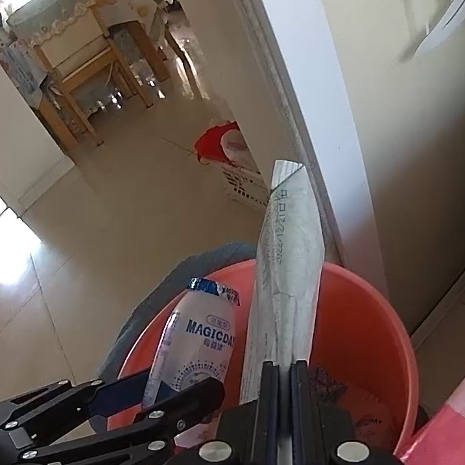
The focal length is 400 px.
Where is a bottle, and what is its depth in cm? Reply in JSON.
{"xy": [198, 340], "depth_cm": 20.8}
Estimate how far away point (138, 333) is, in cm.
34.7
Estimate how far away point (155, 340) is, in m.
0.30
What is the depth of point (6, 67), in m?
1.51
